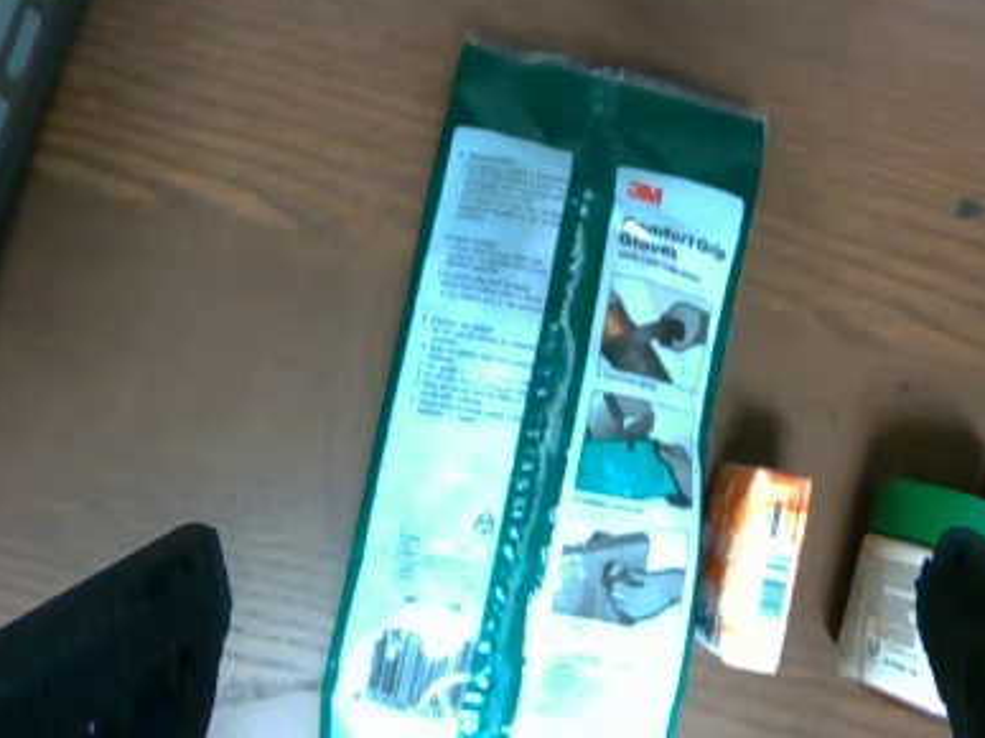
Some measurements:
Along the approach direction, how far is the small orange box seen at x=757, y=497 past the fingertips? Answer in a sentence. The axial distance from the jaws to the small orange box seen at x=757, y=497 is 18.1 cm.
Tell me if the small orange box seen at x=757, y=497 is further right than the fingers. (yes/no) Yes.
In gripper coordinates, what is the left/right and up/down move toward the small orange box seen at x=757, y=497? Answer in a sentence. Aligning the claw with the small orange box seen at x=757, y=497 in the end effector's frame takes 7.4 cm to the right and 14.5 cm down.
